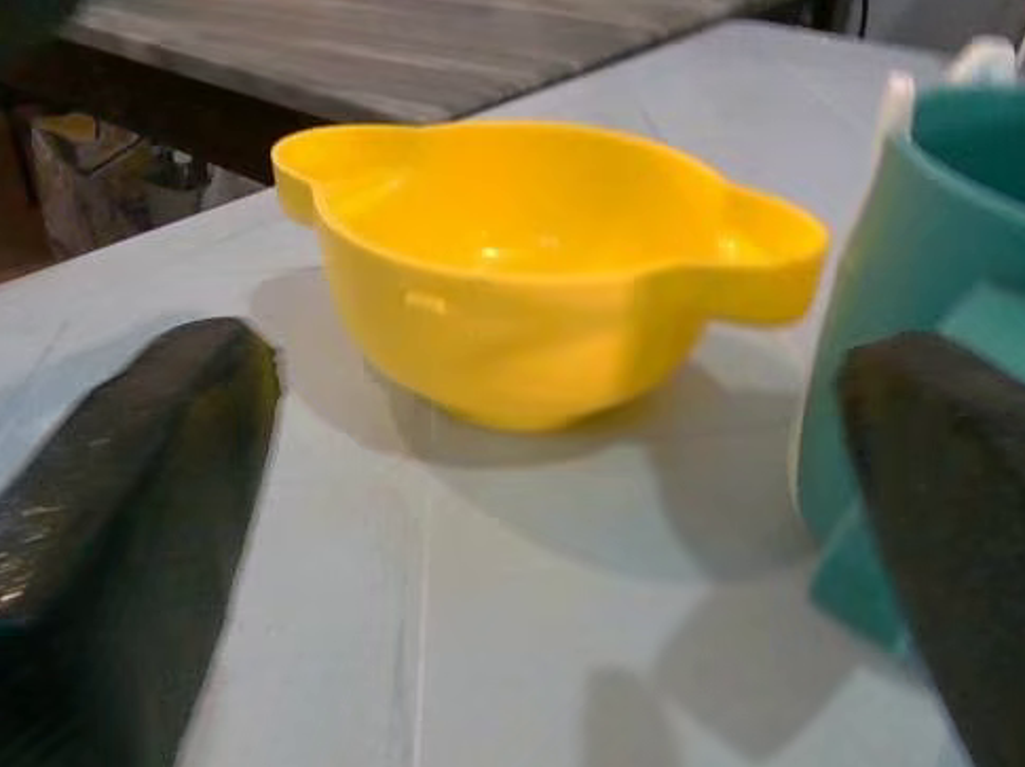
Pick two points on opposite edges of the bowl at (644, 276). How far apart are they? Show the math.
True size ≈ 10.9 cm
Endpoints: (328, 276), (818, 276)
Apparent size = 818 - 328 = 490 px
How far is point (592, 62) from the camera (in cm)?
53.1
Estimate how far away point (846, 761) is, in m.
0.145
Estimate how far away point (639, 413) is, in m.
0.226
